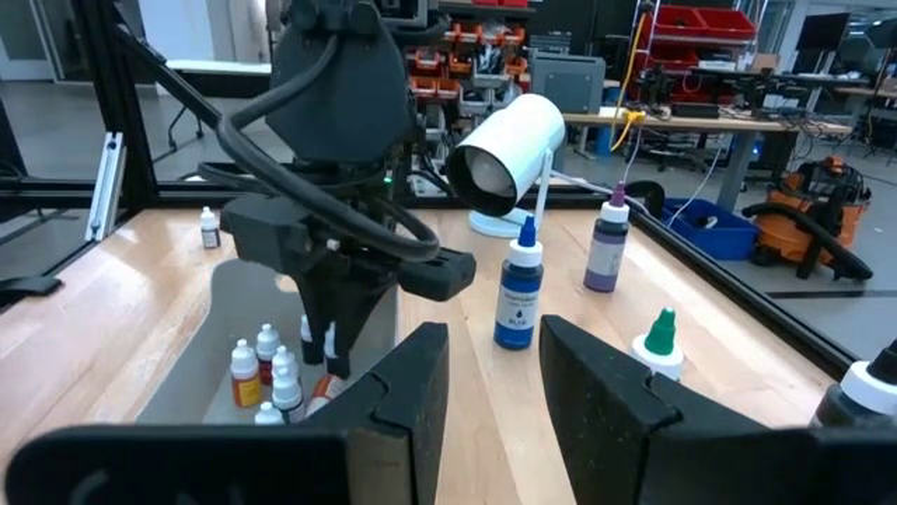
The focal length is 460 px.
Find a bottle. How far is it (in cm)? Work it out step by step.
Position in the image: (522, 267)
Edges: (500, 280), (540, 285)
Size in the image = √((540 - 500)² + (285 - 280)²) = 40 px
Physical size ≈ 3.2 cm
Depth = focal length × physical size / size in the image = 460 × 3.2 / 40 = 36.8 cm
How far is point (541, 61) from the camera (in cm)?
195.4
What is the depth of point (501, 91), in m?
2.007
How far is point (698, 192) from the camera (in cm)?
299.3
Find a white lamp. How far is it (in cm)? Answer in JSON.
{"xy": [502, 156], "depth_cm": 50.8}
